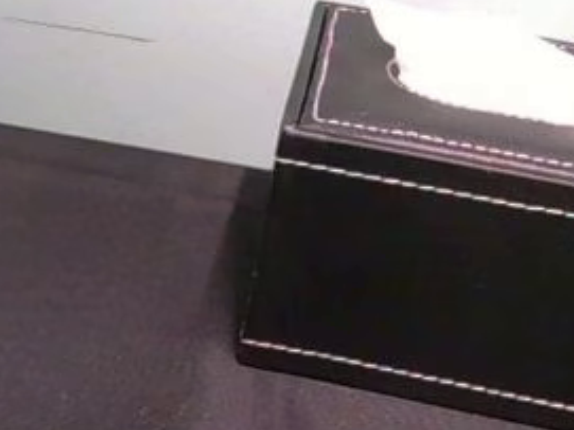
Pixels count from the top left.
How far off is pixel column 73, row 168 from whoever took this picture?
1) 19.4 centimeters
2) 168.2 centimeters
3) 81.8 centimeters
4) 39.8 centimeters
4) 39.8 centimeters
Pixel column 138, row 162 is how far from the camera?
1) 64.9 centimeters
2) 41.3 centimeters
2) 41.3 centimeters
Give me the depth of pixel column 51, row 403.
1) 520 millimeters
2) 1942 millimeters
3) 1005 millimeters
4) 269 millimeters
4) 269 millimeters
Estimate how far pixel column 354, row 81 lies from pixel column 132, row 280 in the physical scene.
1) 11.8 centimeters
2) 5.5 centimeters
1) 11.8 centimeters
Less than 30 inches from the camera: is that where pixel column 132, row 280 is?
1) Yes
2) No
1) Yes
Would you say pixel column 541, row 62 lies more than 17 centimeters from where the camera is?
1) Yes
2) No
1) Yes
